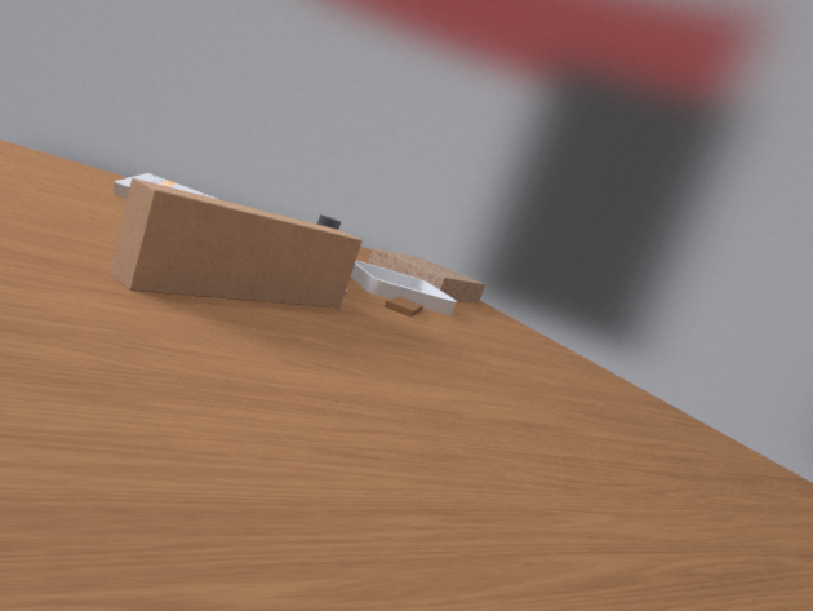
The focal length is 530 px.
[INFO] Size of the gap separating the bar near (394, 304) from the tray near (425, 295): 0.2 inches
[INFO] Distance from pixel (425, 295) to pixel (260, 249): 12.0 inches
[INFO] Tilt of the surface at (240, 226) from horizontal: 90°
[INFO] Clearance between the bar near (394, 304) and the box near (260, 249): 3.7 inches
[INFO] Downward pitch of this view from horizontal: 10°
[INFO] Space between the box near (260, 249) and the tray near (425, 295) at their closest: 5.2 inches
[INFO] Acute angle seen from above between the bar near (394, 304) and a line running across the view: 76°
